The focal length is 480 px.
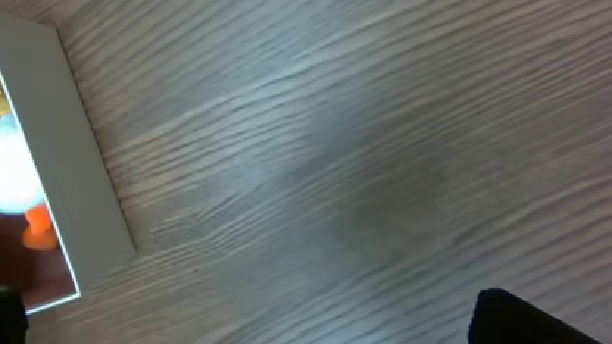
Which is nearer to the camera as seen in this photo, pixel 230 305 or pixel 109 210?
pixel 109 210

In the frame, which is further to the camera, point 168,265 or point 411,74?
point 168,265

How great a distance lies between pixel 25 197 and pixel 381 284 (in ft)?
0.875

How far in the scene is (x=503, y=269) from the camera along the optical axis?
0.366 m

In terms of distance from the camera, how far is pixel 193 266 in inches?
14.79

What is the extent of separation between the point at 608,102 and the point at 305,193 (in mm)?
214

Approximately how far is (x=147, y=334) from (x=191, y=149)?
0.520 feet

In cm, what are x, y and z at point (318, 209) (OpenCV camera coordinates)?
(0.8, 2.8, 36.5)

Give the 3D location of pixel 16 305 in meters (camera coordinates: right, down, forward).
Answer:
(-0.059, 0.027, 0.091)

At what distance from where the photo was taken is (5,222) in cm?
37.5

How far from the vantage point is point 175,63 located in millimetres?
354

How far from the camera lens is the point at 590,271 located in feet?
1.195

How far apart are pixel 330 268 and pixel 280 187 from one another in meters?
0.072

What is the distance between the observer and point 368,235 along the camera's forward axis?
0.367 metres

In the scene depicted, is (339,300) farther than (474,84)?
Yes

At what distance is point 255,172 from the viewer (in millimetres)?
363

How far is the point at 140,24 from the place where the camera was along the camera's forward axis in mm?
350

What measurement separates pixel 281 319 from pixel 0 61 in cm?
27.2

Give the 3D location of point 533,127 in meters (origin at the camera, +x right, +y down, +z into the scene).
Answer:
(0.155, -0.032, 0.352)

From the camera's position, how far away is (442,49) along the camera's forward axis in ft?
1.135

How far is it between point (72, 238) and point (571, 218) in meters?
0.338
